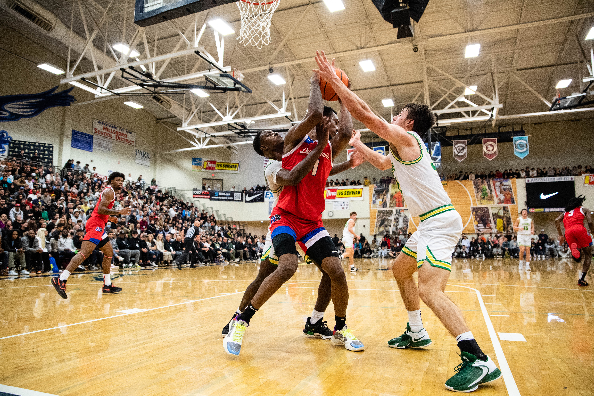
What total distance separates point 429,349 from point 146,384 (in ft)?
6.78

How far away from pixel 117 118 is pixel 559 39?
79.9ft

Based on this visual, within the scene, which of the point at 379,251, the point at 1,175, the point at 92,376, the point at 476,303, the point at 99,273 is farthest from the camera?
the point at 379,251

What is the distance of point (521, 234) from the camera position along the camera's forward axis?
11.9 m

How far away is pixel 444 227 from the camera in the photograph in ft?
8.63

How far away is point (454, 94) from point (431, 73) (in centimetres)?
207

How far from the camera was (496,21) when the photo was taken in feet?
49.5

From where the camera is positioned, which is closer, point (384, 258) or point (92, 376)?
point (92, 376)

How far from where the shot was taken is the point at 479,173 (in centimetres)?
2681

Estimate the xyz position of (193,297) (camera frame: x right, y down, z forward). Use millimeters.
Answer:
(-1604, 1538, 5715)

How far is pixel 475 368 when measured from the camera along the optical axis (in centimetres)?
211

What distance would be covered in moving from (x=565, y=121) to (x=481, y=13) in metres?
16.8

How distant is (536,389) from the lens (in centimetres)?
202

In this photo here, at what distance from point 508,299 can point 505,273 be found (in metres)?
5.66

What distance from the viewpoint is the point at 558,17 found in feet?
39.3

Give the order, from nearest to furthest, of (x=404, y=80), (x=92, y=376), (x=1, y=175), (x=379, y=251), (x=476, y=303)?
(x=92, y=376), (x=476, y=303), (x=1, y=175), (x=404, y=80), (x=379, y=251)

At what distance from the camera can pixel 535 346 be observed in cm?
286

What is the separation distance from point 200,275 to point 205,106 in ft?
56.0

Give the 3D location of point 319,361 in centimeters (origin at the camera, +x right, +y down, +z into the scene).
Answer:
(16, 113, 255)

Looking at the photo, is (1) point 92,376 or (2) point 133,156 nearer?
(1) point 92,376

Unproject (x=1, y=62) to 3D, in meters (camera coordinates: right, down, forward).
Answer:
(-13.61, -6.24, 16.97)

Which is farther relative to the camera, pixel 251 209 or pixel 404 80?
pixel 251 209

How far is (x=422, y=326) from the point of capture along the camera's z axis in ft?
9.41
